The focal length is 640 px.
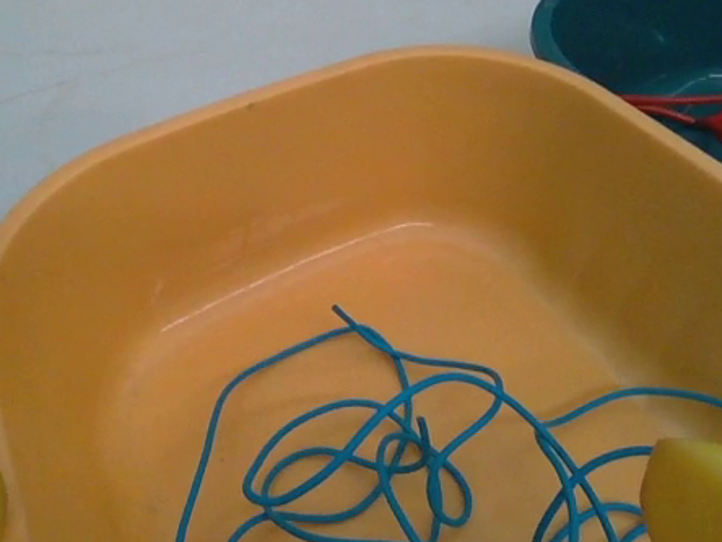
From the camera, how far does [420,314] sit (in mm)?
198

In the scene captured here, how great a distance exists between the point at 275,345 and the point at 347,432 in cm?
3.3

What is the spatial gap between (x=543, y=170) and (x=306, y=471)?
107 millimetres

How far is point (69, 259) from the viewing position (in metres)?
0.145

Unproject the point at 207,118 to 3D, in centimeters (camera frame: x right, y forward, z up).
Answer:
(-3.9, 15.8, 3.9)

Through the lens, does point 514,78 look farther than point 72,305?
Yes

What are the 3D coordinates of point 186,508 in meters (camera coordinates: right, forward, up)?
(-0.042, 0.154, -0.057)

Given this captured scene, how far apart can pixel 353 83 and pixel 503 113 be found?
45mm

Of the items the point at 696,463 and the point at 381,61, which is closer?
the point at 696,463

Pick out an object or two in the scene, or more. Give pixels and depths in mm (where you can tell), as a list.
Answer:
- orange tray (49, 254): 139 mm
- thin blue cable (391, 466)

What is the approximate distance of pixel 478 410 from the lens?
17.9 cm

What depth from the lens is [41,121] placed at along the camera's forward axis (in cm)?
25.8

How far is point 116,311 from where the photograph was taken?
6.42 inches

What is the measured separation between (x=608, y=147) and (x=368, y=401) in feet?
0.304

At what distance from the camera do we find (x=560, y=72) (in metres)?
0.175

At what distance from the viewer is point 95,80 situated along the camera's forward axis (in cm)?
28.0

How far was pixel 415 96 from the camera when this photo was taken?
18.6 cm
